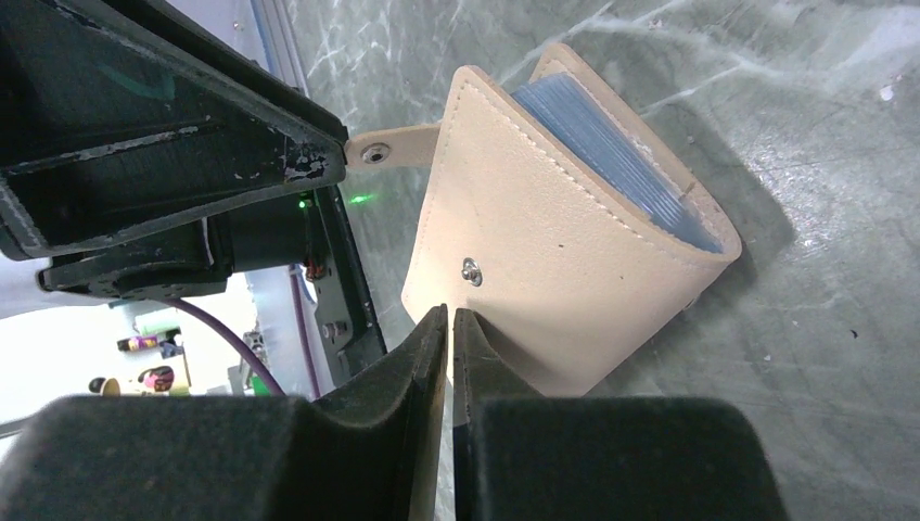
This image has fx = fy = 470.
Relative to my fingers, the card holder at [541, 252] is on my right.
